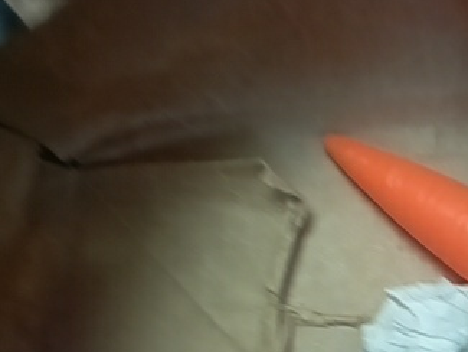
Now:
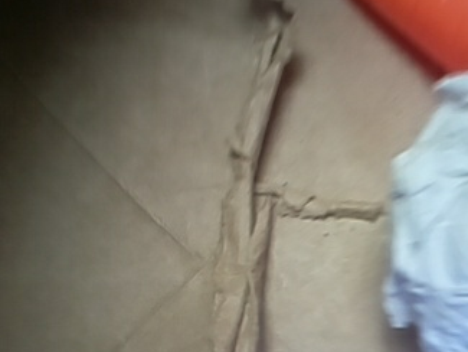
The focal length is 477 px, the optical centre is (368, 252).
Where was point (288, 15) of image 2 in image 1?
[298, 199]
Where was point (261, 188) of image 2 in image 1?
[285, 307]
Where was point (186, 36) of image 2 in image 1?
[236, 208]
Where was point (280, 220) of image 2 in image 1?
[297, 327]
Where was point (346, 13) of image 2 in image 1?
[339, 183]
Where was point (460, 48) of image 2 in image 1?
[407, 219]
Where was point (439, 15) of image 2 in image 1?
[395, 195]
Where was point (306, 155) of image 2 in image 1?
[313, 285]
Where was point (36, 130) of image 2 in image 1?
[146, 269]
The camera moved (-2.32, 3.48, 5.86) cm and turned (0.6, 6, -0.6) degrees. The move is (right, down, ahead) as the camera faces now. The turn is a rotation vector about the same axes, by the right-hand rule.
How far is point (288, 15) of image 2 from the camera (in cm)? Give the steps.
Same point in image 1: (298, 199)
Lens distortion: small
Corrected for the turn = (298, 199) rotated by (-0.6, -6, 0.6) degrees = (247, 202)
Disparity in y = 202 - 15 = 187 px
Pixels from centre = 202 - 252 = -50 px
Depth = (focal length * move down - pixels from centre * move ahead) / disparity = (477 * 3.48 - (-50) * 5.86) / 187 = (1659.96 - (-293)) / 187 = 1952.96 / 187 = 10.4 cm
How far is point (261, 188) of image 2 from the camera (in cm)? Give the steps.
Same point in image 1: (285, 307)
Lens distortion: small
Corrected for the turn = (285, 307) rotated by (-0.6, -6, 0.6) degrees = (232, 312)
Disparity in y = 312 - 188 = 124 px
Pixels from centre = 312 - 252 = 60 px
Depth = (focal length * move down - pixels from centre * move ahead) / disparity = (477 * 3.48 - 60 * 5.86) / 124 = (1659.96 - 351.6) / 124 = 1308.36 / 124 = 10.6 cm
